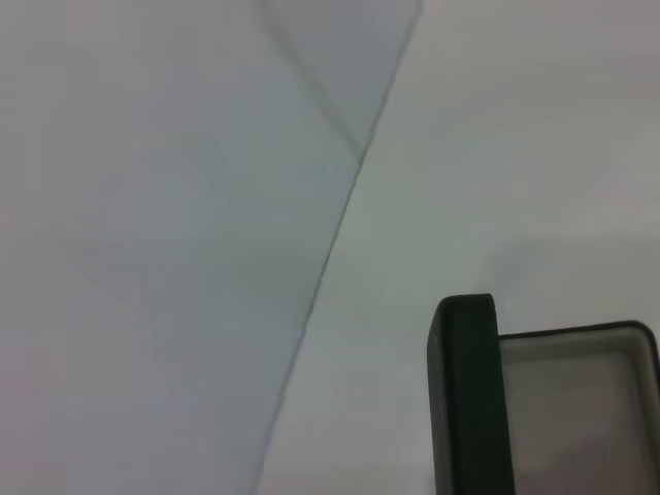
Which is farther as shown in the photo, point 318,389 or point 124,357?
point 318,389

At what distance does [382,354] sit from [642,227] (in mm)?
181

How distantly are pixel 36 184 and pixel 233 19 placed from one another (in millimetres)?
168

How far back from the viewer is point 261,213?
42.2 centimetres

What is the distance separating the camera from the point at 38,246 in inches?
11.39

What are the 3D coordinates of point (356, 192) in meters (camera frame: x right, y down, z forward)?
(0.028, -0.049, 0.523)

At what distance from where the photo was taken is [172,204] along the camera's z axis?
35.6 cm

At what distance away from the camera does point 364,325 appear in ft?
1.47

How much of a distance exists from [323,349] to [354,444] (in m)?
0.08

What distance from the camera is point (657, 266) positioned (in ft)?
1.21

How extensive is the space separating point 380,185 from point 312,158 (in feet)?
0.23

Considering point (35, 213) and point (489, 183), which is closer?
point (35, 213)

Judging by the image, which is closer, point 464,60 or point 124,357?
point 124,357

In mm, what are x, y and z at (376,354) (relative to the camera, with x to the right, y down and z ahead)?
(37, 71, 431)

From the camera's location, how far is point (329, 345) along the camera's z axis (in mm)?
455

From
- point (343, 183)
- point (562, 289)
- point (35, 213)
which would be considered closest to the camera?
point (35, 213)

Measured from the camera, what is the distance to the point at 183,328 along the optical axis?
368 millimetres

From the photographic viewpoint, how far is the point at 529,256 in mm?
413

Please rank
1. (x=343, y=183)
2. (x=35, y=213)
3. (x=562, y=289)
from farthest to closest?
(x=343, y=183) → (x=562, y=289) → (x=35, y=213)

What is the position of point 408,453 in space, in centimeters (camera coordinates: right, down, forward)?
(5.2, 12.3, 38.4)

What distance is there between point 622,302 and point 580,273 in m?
0.03

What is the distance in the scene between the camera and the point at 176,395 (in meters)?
0.37

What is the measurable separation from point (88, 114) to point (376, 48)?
30.3 cm
